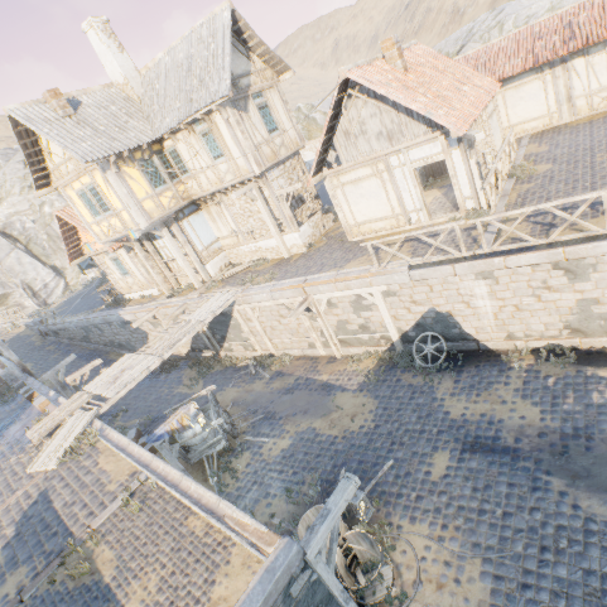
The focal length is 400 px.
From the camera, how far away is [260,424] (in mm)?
14890

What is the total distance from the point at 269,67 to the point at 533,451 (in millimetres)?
18389

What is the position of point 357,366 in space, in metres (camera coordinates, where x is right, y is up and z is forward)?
(2.07, -2.34, 14.88)

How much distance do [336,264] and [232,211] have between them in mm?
7059

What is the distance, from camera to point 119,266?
2500cm

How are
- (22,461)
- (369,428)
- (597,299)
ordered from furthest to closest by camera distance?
1. (22,461)
2. (369,428)
3. (597,299)

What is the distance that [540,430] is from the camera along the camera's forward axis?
9435mm

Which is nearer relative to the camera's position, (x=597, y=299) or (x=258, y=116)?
(x=597, y=299)

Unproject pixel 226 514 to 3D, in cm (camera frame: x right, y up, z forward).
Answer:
(-136, -381, 746)

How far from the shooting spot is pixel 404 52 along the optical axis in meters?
16.0

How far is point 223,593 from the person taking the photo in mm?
6185

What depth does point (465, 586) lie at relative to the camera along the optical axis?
7.54 metres

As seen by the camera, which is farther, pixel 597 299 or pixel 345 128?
pixel 345 128

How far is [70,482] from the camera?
429 inches

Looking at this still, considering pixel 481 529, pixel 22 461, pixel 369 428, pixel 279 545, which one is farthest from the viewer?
pixel 22 461

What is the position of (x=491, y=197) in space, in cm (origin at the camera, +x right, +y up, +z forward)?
(630, 354, 1296)

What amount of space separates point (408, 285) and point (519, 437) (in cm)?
545

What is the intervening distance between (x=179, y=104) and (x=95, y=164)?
4266 millimetres

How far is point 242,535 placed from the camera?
690 cm

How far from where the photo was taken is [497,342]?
12227 mm

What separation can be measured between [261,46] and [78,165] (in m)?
9.22

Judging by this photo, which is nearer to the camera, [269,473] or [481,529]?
[481,529]

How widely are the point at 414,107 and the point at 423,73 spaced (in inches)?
148
